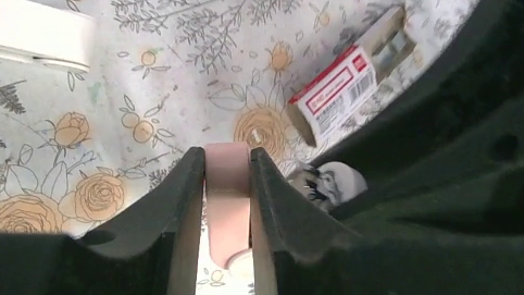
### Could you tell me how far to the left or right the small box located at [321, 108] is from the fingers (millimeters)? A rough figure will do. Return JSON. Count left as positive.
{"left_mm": -60}

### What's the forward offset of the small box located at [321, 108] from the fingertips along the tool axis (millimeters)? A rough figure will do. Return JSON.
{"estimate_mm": 91}

